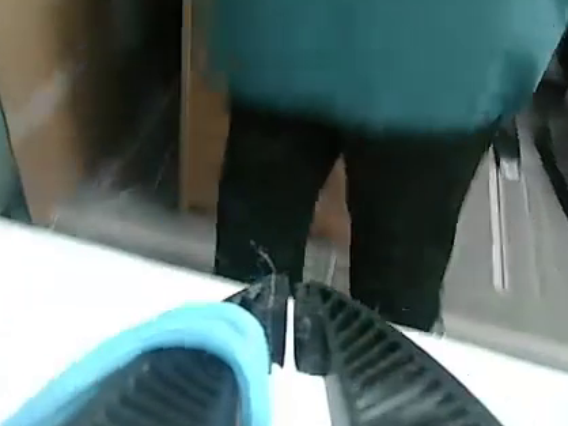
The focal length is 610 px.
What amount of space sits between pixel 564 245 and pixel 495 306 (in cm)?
33.9

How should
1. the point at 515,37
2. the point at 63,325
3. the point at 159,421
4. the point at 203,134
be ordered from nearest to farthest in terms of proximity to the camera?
the point at 159,421 → the point at 63,325 → the point at 515,37 → the point at 203,134

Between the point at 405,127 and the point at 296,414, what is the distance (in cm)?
37.5

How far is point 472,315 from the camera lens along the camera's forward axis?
1404 millimetres

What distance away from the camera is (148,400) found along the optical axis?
0.097 meters

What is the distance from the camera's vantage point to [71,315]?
39.4 cm

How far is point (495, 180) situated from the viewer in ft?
5.785

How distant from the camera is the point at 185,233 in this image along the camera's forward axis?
1480 mm

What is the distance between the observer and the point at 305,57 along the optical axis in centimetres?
62.2

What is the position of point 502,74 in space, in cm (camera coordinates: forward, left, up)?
(59.6, -21.7, 13.8)

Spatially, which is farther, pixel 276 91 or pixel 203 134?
pixel 203 134

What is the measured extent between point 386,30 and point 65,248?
0.343 metres

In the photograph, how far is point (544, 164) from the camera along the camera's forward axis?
1840mm

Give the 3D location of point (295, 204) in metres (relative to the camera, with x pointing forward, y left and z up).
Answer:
(0.842, -0.016, 0.011)

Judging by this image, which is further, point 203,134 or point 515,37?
point 203,134

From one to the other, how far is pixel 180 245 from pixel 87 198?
0.272 m

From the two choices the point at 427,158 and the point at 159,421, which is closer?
the point at 159,421

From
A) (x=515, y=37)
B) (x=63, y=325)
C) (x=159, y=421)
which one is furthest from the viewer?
(x=515, y=37)

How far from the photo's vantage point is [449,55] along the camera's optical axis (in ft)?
1.898

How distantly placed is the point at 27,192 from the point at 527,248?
122.4 cm

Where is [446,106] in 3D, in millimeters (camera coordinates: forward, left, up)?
(621, -168, 110)

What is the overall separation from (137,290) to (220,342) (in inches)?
12.41

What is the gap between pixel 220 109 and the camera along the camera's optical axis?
1335 millimetres
